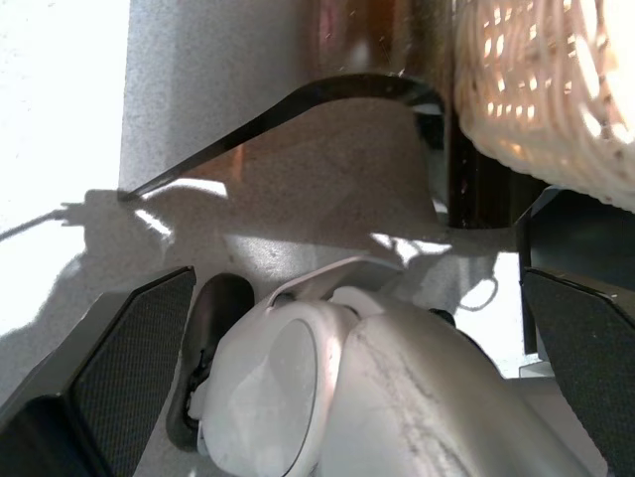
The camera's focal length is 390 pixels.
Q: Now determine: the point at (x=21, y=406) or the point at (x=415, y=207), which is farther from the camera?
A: the point at (x=415, y=207)
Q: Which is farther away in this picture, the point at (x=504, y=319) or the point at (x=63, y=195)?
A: the point at (x=504, y=319)
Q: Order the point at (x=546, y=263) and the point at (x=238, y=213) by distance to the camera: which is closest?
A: the point at (x=238, y=213)
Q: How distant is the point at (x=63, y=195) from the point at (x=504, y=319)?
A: 630 millimetres
